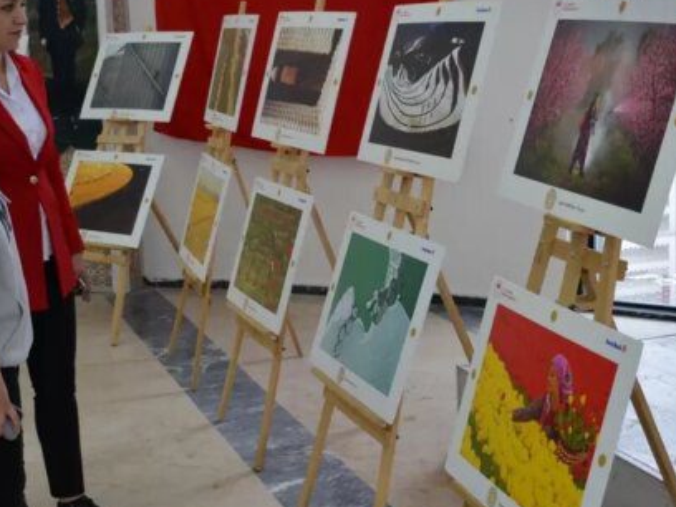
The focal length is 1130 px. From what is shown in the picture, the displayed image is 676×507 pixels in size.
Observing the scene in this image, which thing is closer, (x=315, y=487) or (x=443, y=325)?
(x=315, y=487)

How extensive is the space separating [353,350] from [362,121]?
2677 mm

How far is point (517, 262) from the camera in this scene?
5.35 metres

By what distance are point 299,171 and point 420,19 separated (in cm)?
89

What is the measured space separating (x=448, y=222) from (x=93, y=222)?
1683 mm

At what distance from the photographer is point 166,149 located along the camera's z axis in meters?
6.06

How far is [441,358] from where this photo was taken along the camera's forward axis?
4.67 meters

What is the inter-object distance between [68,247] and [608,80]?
142 centimetres

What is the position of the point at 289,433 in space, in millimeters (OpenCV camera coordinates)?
(-166, 612, 3895)

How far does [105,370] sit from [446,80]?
230cm

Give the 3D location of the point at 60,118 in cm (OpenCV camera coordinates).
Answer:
(-147, -72, 602)

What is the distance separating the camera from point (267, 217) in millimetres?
3767

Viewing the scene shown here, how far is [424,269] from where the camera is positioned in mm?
2749

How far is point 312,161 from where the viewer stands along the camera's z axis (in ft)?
19.2

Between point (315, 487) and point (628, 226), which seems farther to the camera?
point (315, 487)

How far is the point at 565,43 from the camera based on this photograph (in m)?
2.57

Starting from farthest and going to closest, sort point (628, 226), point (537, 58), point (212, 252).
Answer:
1. point (212, 252)
2. point (537, 58)
3. point (628, 226)

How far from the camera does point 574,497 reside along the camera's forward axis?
6.80ft

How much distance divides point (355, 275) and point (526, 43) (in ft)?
8.01

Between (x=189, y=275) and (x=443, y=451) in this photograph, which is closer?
(x=443, y=451)

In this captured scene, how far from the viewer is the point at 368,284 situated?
2.97 metres

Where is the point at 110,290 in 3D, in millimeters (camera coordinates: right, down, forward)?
(-1219, 199, 6108)

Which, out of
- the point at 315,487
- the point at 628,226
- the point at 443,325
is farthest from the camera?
the point at 443,325
